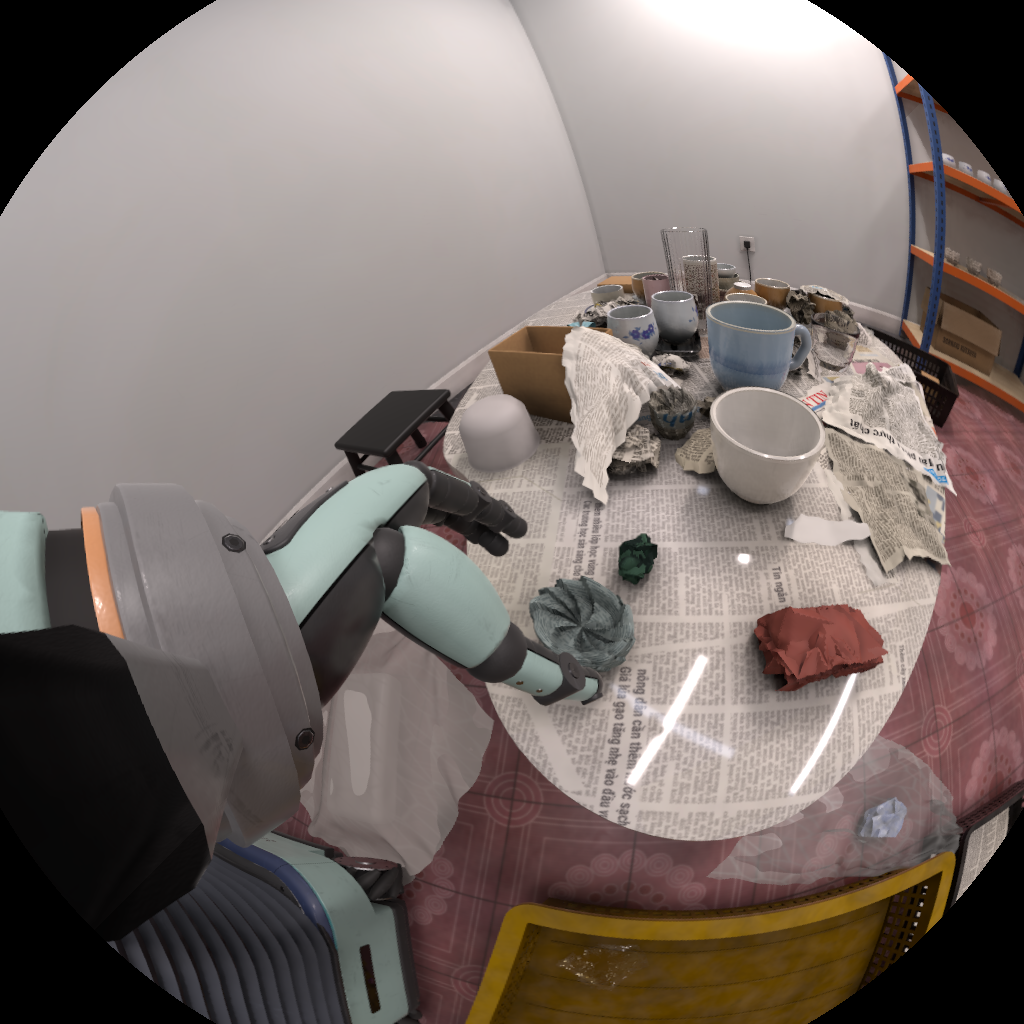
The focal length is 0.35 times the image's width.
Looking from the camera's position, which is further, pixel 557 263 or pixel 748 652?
pixel 557 263

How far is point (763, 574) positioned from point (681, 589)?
2.39 inches

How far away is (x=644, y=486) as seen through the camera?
279mm

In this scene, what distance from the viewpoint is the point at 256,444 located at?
0.896 metres

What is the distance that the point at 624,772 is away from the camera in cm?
15.0

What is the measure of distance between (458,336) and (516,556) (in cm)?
133.1

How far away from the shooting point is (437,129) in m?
0.815

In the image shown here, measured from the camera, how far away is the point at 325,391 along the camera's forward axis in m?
1.020

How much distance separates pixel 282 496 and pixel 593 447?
1110 millimetres

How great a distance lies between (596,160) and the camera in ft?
4.310

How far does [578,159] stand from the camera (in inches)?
53.52

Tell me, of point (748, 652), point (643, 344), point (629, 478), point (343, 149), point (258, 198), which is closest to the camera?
point (748, 652)

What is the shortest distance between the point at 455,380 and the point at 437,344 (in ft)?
0.571

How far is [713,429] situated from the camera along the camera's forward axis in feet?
0.702

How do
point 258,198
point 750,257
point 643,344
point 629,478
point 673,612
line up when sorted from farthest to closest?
1. point 750,257
2. point 258,198
3. point 643,344
4. point 629,478
5. point 673,612

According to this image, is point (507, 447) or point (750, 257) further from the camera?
point (750, 257)

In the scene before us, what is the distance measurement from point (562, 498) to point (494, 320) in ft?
4.710

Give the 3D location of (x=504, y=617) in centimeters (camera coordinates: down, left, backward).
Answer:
(2.7, 0.2, -8.8)

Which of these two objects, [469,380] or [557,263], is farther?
[557,263]

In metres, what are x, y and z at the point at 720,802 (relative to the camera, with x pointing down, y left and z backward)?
(0.152, -0.109, -0.119)

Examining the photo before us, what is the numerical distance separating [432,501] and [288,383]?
43.56 inches

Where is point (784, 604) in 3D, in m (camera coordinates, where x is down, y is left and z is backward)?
(0.059, -0.175, -0.177)

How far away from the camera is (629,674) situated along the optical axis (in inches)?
7.38
